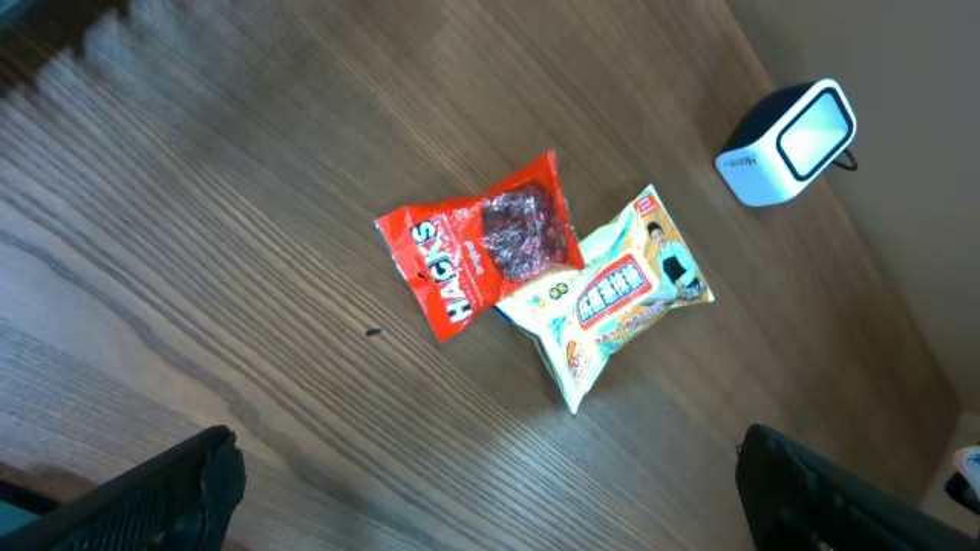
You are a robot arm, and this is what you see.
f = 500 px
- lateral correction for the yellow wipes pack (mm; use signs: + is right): 90
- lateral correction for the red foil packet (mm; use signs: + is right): -17
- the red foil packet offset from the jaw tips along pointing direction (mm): 307
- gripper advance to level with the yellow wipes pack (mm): 339
